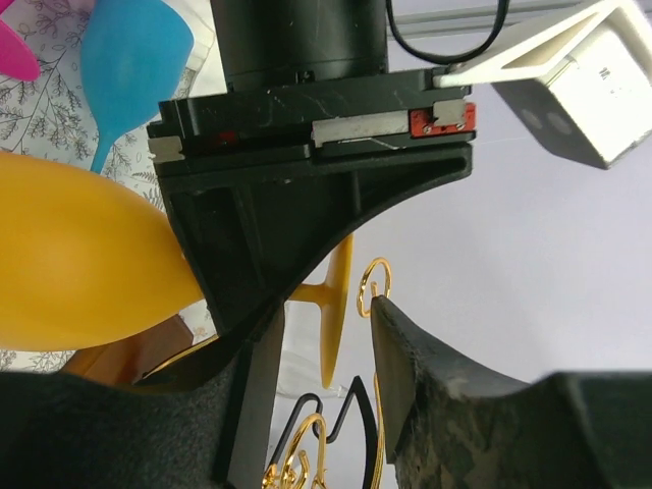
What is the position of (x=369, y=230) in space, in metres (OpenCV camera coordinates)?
(0.073, -0.034, 0.737)

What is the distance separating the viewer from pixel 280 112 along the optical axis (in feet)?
0.368

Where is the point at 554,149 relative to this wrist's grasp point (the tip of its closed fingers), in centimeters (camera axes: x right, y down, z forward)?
(8.9, -5.8, 0.5)

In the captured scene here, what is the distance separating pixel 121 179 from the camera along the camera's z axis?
0.394m

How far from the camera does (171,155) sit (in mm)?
112

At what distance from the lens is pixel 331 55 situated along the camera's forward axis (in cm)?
11.6

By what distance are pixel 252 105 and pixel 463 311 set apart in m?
0.608

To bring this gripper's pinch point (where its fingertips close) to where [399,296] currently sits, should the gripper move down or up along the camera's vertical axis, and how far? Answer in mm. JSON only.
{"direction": "down", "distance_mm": 65}

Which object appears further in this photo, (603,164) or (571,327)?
(571,327)

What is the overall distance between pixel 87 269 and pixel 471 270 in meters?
0.610

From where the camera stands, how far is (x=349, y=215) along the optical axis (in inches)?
5.50

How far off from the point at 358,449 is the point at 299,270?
2.065 ft

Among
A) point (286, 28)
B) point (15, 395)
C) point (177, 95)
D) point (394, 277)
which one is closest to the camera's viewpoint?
point (15, 395)

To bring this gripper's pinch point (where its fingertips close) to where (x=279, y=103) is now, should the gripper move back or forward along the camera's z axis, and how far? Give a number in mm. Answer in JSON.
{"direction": "back", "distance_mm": 38}

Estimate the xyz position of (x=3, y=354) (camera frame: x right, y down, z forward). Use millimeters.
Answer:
(-261, 84, 316)

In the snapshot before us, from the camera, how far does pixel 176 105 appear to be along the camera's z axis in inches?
4.26

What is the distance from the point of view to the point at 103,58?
310 mm

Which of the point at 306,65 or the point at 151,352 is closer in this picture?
the point at 306,65

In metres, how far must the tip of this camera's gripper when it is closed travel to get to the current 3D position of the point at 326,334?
0.024

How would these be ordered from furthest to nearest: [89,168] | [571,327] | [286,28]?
1. [571,327]
2. [89,168]
3. [286,28]

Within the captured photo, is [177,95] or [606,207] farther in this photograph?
[606,207]

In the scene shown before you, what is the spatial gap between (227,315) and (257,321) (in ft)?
0.179

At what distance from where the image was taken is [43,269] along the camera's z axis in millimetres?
130

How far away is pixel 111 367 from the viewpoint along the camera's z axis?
396 mm

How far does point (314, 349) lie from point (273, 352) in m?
0.646

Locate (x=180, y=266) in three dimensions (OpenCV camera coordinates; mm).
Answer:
(-58, 7, 155)

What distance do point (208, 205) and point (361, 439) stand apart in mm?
650
